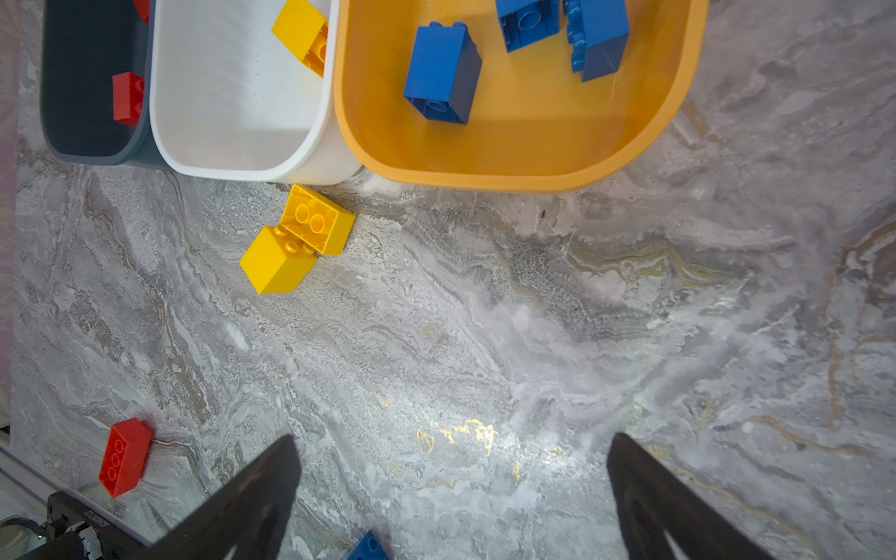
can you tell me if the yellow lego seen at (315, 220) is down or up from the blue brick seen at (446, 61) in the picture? down
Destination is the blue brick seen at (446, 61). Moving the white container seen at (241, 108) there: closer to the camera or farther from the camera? closer
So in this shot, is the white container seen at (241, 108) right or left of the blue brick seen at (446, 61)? left
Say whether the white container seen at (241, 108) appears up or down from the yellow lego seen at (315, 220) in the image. up
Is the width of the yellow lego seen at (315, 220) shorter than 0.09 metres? yes
